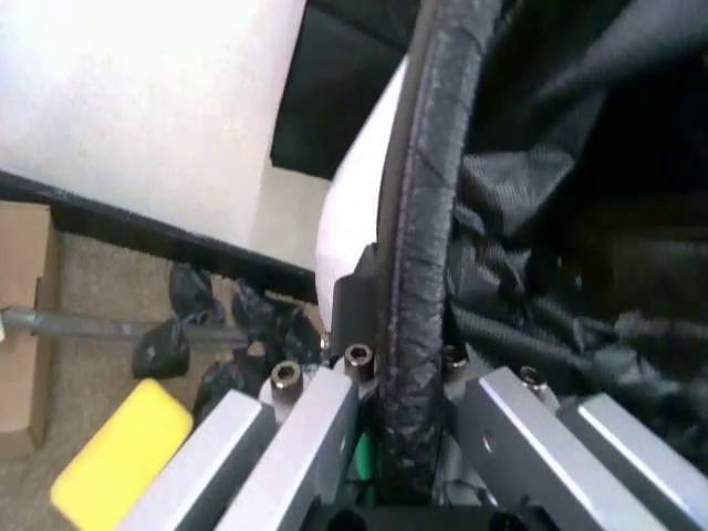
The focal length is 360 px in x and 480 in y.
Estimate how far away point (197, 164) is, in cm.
40.1
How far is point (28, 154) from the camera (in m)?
0.383
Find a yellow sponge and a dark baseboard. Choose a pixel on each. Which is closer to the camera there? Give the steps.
Yellow sponge: pixel (96, 489), depth ~ 33.5 cm
Dark baseboard: pixel (80, 216), depth ~ 43.2 cm
Compare the depths: 33.5 < 43.2
Closer to the camera: yellow sponge
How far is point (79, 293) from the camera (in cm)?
42.7
